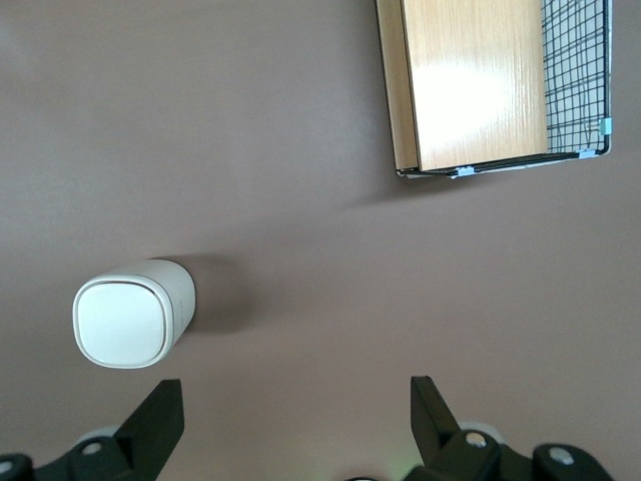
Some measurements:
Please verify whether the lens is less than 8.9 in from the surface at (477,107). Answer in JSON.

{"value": false}

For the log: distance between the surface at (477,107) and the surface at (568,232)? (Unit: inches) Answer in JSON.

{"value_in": 12.9}

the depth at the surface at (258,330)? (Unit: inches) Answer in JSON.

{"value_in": 25.9}

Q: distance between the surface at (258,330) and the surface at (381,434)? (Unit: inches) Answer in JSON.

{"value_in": 11.6}

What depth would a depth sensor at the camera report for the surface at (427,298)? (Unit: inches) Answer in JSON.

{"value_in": 25.7}

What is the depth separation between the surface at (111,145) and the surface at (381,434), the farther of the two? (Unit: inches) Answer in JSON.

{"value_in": 3.7}

